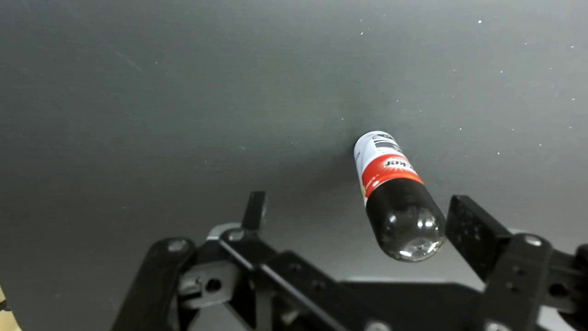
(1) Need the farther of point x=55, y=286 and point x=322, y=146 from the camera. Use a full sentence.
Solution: Of the pair point x=55, y=286 and point x=322, y=146, the one farther out is point x=55, y=286.
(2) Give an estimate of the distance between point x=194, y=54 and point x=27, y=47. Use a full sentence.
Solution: The Euclidean distance from point x=194, y=54 to point x=27, y=47 measures 20.2cm.
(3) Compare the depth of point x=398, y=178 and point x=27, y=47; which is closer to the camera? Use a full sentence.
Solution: The nearer to the camera, of point x=398, y=178 and point x=27, y=47, is point x=398, y=178.
